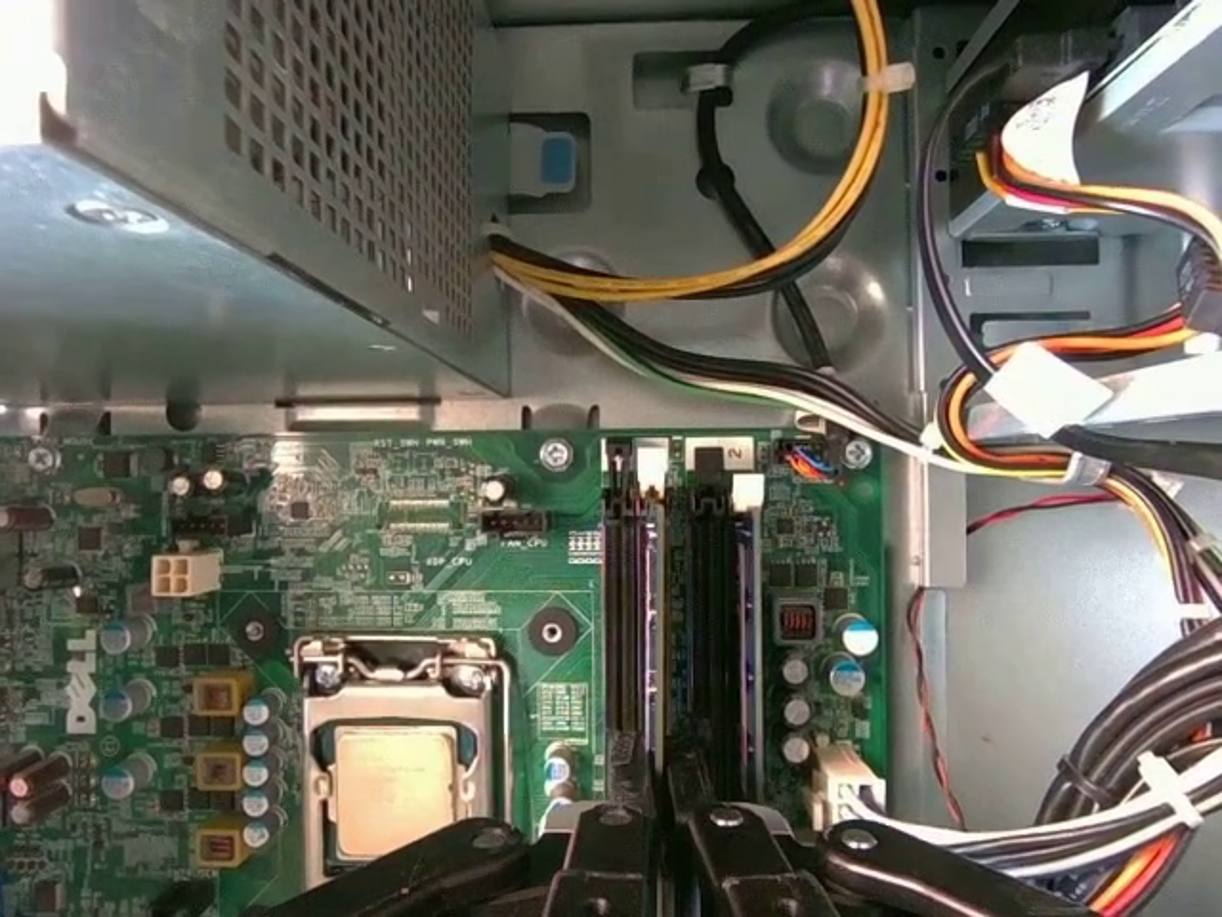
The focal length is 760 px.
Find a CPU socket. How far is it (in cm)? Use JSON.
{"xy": [398, 767], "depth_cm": 18.1}
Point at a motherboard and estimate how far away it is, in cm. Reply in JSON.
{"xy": [382, 518], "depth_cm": 18.9}
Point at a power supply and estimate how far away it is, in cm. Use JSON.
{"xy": [266, 174], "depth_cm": 7.2}
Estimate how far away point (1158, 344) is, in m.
0.118
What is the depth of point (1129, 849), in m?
0.125
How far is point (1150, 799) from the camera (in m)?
0.125
